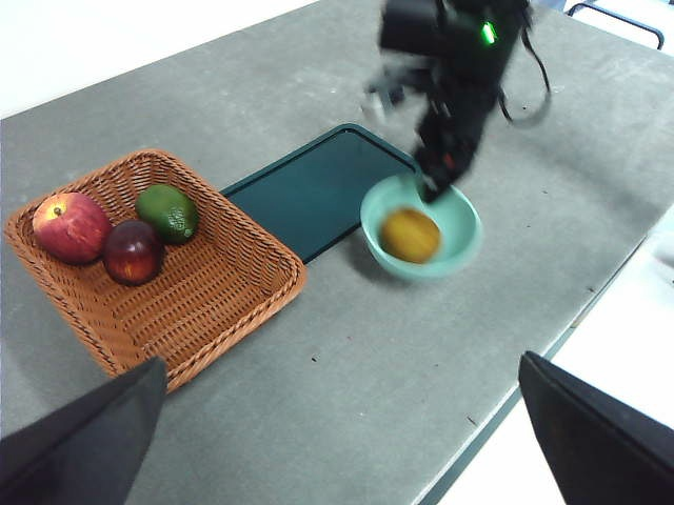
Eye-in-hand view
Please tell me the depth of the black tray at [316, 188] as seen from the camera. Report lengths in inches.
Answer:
25.2 inches
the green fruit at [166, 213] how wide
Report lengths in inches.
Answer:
2.0 inches
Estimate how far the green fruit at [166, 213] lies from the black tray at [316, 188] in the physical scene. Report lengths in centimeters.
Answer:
19.9 centimeters
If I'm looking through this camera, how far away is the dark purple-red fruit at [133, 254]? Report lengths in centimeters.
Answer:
48.4 centimeters
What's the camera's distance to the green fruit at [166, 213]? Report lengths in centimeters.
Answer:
52.3 centimeters
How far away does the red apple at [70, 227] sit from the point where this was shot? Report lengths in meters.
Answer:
0.488 meters
